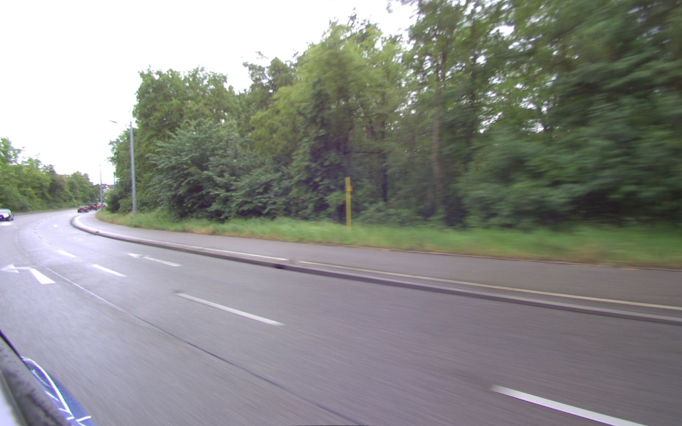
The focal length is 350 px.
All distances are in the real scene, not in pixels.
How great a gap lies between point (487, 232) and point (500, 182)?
1.58 m

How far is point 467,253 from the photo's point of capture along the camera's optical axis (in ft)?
30.2

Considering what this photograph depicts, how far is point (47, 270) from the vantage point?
10112 millimetres

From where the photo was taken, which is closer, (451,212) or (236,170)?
(451,212)

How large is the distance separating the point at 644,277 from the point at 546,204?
3.75m

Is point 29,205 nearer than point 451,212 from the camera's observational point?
No

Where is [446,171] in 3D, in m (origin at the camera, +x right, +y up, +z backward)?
(4.50, 1.60, -14.41)

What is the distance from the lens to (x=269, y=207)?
20.1 m

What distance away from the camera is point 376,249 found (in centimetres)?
1090

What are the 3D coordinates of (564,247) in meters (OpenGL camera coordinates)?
(5.19, -0.79, -8.04)

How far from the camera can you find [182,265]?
1047 cm

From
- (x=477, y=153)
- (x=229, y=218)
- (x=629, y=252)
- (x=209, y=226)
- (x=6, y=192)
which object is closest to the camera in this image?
(x=629, y=252)

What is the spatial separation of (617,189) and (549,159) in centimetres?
200

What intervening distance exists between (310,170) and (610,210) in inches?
520

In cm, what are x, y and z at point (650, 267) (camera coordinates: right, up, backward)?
(604, -104, -680)

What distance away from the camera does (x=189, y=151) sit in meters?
23.4

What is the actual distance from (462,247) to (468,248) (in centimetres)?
19

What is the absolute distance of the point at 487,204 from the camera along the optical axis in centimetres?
1102

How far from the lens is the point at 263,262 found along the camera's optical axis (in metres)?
9.92

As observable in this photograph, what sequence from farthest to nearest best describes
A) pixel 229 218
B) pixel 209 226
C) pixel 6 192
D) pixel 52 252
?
pixel 6 192 > pixel 209 226 > pixel 229 218 > pixel 52 252

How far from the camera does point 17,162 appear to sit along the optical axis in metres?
77.1

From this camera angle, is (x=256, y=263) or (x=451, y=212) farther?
(x=451, y=212)

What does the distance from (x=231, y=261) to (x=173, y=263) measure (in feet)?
5.71
